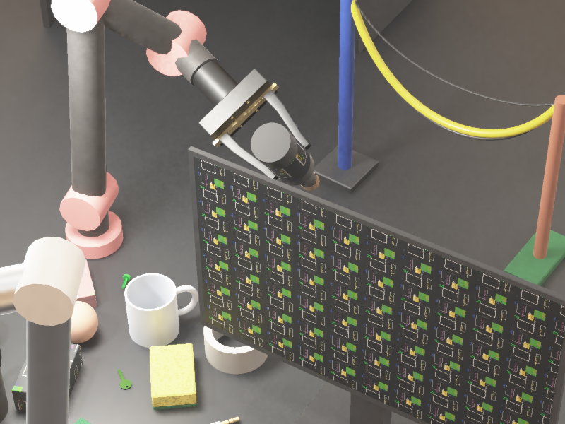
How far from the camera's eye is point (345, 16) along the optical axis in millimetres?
2418

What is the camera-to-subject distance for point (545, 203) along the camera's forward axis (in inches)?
94.09

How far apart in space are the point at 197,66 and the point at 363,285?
1.747 feet

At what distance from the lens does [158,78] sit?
2865 millimetres

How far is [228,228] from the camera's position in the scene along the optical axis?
2060 millimetres

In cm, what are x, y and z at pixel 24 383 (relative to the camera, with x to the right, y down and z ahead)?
(-38.9, 25.8, 225.4)

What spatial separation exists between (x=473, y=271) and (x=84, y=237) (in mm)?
865

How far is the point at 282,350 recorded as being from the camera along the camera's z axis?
2.165 m

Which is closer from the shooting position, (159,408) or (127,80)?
(159,408)

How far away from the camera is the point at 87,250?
249.2cm

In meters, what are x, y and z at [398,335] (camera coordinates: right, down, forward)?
(0.156, 0.165, 2.000)

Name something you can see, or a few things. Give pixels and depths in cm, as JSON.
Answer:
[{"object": "bottle", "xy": [284, 156], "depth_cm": 215.9}, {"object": "key", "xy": [124, 381], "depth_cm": 230.9}]

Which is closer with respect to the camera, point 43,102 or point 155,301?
point 155,301

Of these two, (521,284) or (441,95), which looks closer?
(521,284)

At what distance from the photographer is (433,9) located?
9.900ft

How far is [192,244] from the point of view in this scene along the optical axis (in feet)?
8.307

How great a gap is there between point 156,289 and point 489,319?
26.82 inches

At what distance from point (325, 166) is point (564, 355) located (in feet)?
2.906
